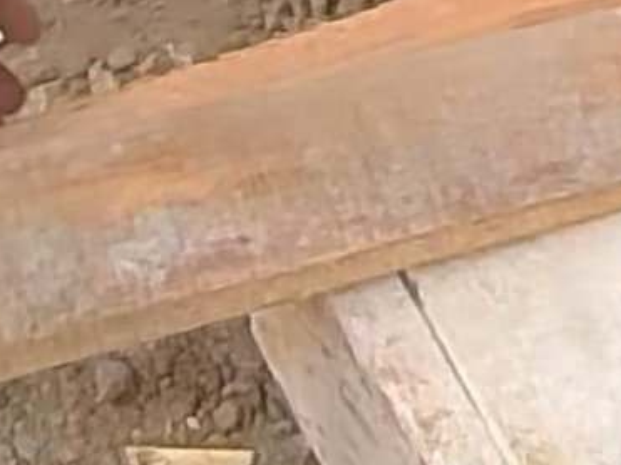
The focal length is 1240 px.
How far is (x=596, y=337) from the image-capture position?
35.5cm

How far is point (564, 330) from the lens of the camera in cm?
35.5

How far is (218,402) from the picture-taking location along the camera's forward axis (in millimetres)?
557

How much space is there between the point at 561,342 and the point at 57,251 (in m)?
0.143

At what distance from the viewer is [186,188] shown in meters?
0.322

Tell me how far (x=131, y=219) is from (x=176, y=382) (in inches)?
10.30

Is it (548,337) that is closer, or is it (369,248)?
(369,248)

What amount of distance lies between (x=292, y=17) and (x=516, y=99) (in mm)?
315

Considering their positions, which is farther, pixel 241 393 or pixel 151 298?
pixel 241 393

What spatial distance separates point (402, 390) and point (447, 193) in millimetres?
59

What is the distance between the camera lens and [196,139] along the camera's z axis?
0.329 m

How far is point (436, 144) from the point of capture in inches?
13.19

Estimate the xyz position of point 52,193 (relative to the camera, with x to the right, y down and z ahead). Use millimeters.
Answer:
(-66, -10, 318)

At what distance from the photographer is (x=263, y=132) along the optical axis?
0.332 metres

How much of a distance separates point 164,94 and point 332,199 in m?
0.231

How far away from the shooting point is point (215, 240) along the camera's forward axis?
31.7 cm

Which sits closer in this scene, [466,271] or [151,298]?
[151,298]

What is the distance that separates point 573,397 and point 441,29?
22.4cm

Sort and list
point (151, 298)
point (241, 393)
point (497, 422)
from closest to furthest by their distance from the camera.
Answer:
point (151, 298) < point (497, 422) < point (241, 393)

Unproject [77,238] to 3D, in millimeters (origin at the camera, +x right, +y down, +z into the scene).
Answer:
(-58, 1, 313)

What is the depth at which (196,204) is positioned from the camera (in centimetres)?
32.1

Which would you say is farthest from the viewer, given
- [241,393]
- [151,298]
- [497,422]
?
[241,393]

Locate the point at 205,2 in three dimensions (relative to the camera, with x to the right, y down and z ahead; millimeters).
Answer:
(-58, -126, 673)
